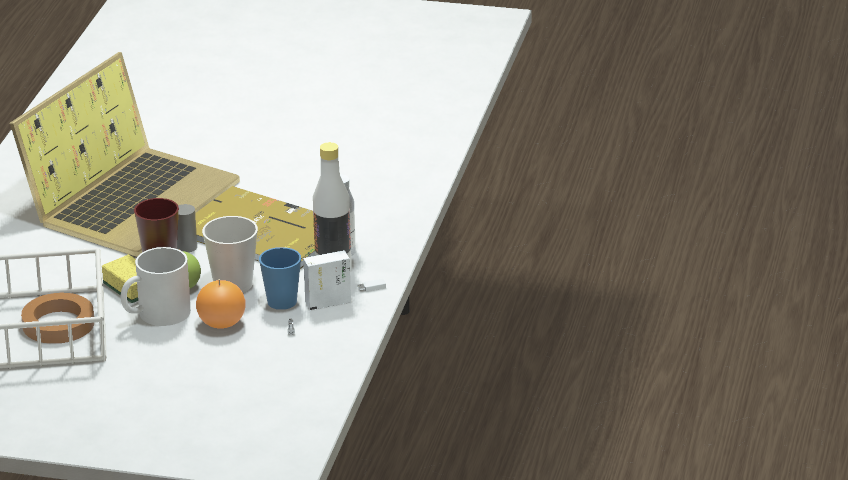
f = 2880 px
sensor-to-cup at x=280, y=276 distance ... 15 ft
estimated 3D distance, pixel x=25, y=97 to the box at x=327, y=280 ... 8 ft
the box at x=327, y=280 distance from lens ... 15 ft
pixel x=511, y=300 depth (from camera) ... 20 ft
